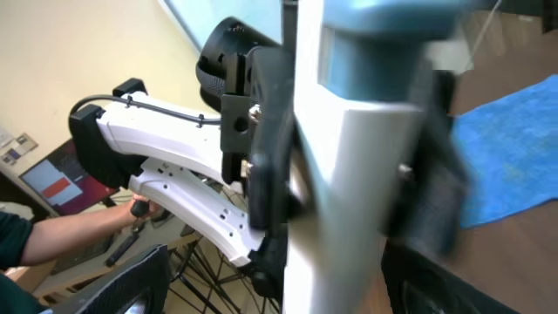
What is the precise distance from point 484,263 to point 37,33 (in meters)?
2.269

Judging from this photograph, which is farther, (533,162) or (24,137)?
(24,137)

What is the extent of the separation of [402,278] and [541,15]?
44.63 inches

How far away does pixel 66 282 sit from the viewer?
1.303 metres

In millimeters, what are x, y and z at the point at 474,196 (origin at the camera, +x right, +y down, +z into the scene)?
(329, 63, 473)

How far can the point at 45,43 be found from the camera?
5.498ft

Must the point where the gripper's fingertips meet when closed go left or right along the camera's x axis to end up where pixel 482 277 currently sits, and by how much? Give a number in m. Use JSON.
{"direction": "right", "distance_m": 0.274}

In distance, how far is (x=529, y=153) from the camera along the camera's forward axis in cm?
47.8

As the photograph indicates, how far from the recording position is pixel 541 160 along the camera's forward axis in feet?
1.498

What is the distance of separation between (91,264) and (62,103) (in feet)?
3.732

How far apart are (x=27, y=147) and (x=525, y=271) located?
2585 mm

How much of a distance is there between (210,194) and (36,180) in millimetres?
1563

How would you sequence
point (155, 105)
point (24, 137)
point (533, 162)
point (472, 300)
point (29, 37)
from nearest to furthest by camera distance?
point (472, 300)
point (155, 105)
point (533, 162)
point (29, 37)
point (24, 137)

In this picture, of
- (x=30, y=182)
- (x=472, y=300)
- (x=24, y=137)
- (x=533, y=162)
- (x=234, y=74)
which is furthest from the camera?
(x=24, y=137)

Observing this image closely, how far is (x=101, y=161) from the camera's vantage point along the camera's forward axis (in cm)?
34.5

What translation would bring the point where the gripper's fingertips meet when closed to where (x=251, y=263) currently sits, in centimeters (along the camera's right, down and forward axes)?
(-3.5, 11.2, 29.0)

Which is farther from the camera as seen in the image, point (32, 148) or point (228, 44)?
point (32, 148)

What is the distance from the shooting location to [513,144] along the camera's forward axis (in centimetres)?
51.1

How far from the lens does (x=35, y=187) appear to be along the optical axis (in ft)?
4.827

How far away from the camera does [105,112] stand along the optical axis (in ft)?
1.078

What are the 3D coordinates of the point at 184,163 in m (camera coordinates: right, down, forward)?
(-0.101, 0.005, 0.310)

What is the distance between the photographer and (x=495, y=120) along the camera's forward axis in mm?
578

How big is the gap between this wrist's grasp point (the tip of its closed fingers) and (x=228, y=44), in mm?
175

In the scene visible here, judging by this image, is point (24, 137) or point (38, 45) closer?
point (38, 45)

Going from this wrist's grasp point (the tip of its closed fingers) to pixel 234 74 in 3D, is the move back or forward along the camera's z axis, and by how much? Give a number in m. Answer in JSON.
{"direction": "forward", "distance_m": 0.115}

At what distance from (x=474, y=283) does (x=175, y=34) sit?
1848 mm

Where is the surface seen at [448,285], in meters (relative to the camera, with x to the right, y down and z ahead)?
(0.041, 0.030, 0.068)
